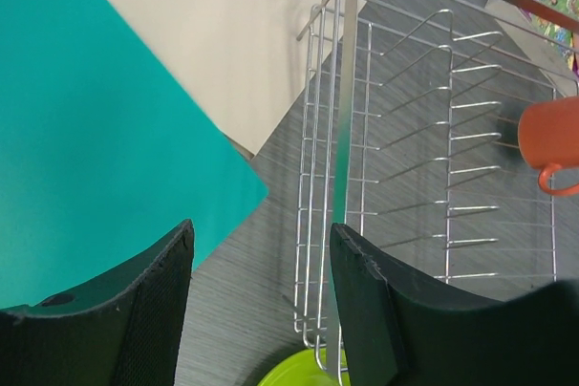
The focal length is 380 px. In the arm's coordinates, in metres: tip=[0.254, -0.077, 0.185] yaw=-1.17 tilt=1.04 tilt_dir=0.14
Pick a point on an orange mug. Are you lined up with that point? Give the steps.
Orange mug: at (547, 129)
Where the gripper would land, going straight down: (183, 229)
Error right in the image ≈ 0.383 m
Error up in the image ≈ 0.110 m
Image right, in the arm's axes = (cos(yaw), sin(yaw)) = (cos(-1.17), sin(-1.17)) = (0.390, -0.921)
Image up, in the arm's axes = (-sin(yaw), cos(yaw)) = (0.921, 0.390)
Move = error right × image right + error up × image up = 0.383 × (0.390, -0.921) + 0.110 × (0.921, 0.390) = (0.251, -0.310) m
Goal = tip + move = (0.254, -0.077) + (0.251, -0.310) = (0.505, -0.387) m
Distance to move = √(0.251² + (-0.310)²) = 0.399 m
Lined up (within 0.02 m)? 0.399 ≥ 0.02, so no
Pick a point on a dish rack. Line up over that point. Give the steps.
Dish rack: at (412, 100)
Where the gripper would land, going straight down: (183, 229)
Error right in the image ≈ 0.236 m
Error up in the image ≈ 0.136 m
Image right, in the arm's axes = (cos(yaw), sin(yaw)) = (cos(-1.17), sin(-1.17)) = (0.390, -0.921)
Image up, in the arm's axes = (-sin(yaw), cos(yaw)) = (0.921, 0.390)
Move = error right × image right + error up × image up = 0.236 × (0.390, -0.921) + 0.136 × (0.921, 0.390) = (0.217, -0.164) m
Goal = tip + move = (0.254, -0.077) + (0.217, -0.164) = (0.471, -0.241) m
Distance to move = √(0.217² + (-0.164)²) = 0.272 m
Already lined up (within 0.02 m)? 0.272 ≥ 0.02, so no
